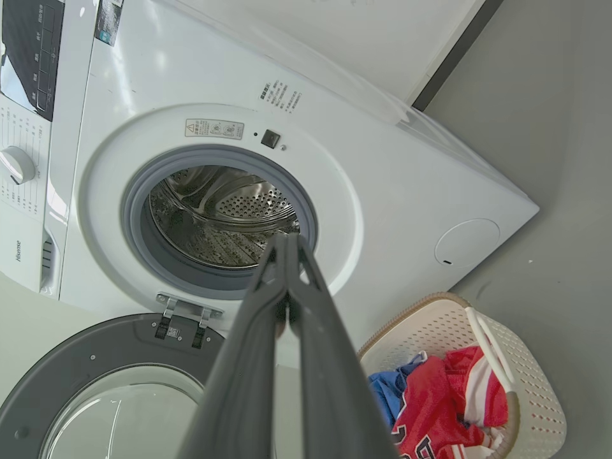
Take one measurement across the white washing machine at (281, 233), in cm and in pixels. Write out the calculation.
Real size ≈ 89.6 cm
Endpoints: (0, 227), (506, 239)
Size in pixels = √((506 - 0)² + (239 - 227)²) = 506 px
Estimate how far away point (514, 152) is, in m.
0.637
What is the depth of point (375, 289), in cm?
61.7
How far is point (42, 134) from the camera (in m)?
0.442
